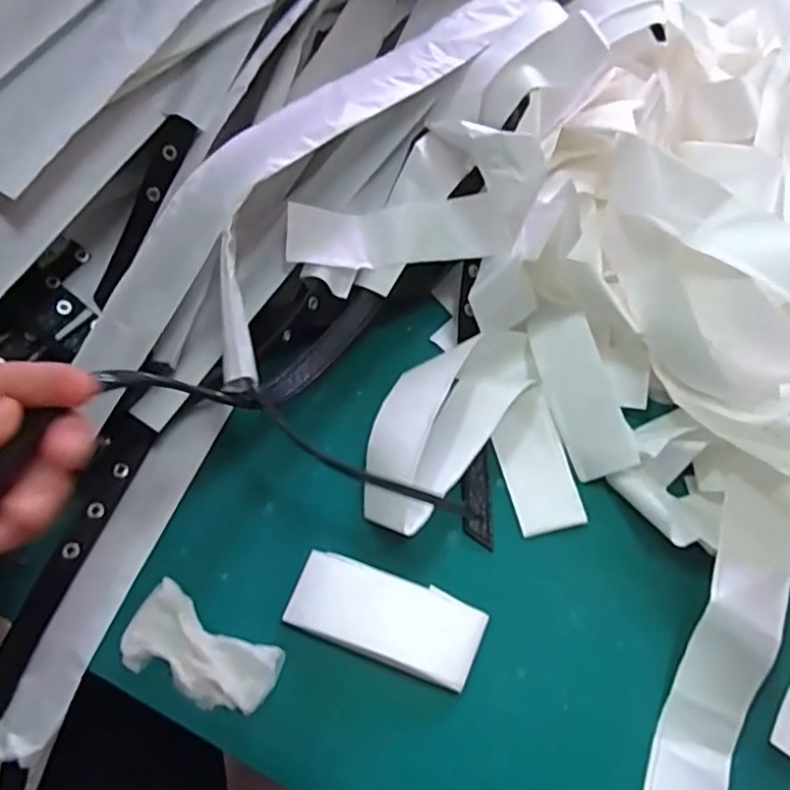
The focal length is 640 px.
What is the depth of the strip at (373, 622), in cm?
40.1
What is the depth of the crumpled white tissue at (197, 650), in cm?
38.5
